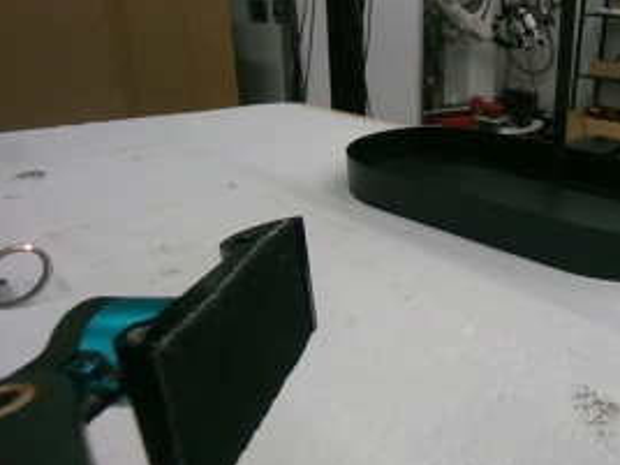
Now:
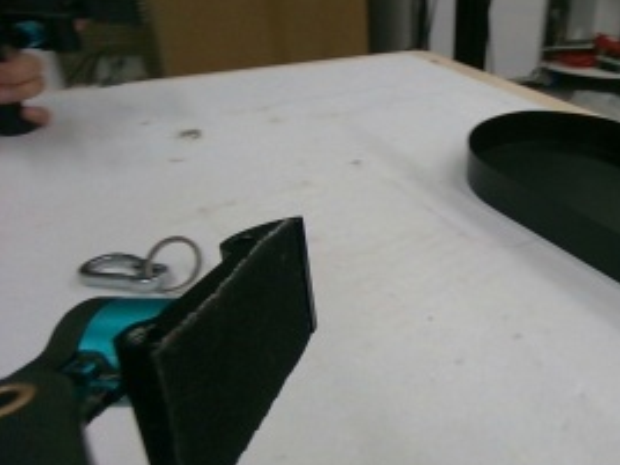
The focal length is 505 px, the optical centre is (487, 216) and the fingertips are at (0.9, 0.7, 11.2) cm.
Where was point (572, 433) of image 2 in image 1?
[466, 362]
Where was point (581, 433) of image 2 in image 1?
[475, 360]
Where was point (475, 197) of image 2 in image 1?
[357, 201]
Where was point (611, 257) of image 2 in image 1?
[492, 228]
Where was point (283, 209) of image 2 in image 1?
[150, 227]
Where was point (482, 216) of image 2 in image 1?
[366, 215]
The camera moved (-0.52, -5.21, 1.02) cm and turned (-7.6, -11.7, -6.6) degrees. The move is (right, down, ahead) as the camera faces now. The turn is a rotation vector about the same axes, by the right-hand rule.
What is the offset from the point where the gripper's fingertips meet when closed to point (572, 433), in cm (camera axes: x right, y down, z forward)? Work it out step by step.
Match in image 1: (466, 362)
Lens distortion: small
Corrected for the turn = (466, 362) rotated by (7.6, 11.7, 6.6) degrees = (556, 295)
Parallax in y = 295 - 433 = -138 px
Pixels from centre = 295 - 216 = 79 px
Depth = (focal length * move down - pixels from centre * move ahead) / parallax = (505 * (-5.21) - 79 * 1.02) / (-138) = (-2631.05 - 80.58) / (-138) = -2711.63 / (-138) = 19.6 cm
Right of the camera = (x - centre x) * depth / focal length = (572 - 487) * 19.6 / 505 = 3.3 cm
Down from the camera = (y - centre y) * depth / focal length = (433 - 216) * 19.6 / 505 = 8.4 cm
From the fingertips = (right, down, depth) - fingertips = (3.3, 8.4, 19.6) - (0.9, 0.7, 11.2) = (2.4, 7.7, 8.4) cm
Between the fingers? no
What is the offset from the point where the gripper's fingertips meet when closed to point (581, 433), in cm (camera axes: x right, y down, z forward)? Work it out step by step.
Match in image 1: (475, 360)
Lens distortion: small
Corrected for the turn = (475, 360) rotated by (7.6, 11.7, 6.6) degrees = (565, 295)
Parallax in y = 295 - 433 = -138 px
Pixels from centre = 295 - 216 = 79 px
Depth = (focal length * move down - pixels from centre * move ahead) / parallax = (505 * (-5.21) - 79 * 1.02) / (-138) = (-2631.05 - 80.58) / (-138) = -2711.63 / (-138) = 19.6 cm
Right of the camera = (x - centre x) * depth / focal length = (581 - 487) * 19.6 / 505 = 3.6 cm
Down from the camera = (y - centre y) * depth / focal length = (433 - 216) * 19.6 / 505 = 8.4 cm
From the fingertips = (right, down, depth) - fingertips = (3.6, 8.4, 19.6) - (0.9, 0.7, 11.2) = (2.7, 7.7, 8.4) cm
Between the fingers? no
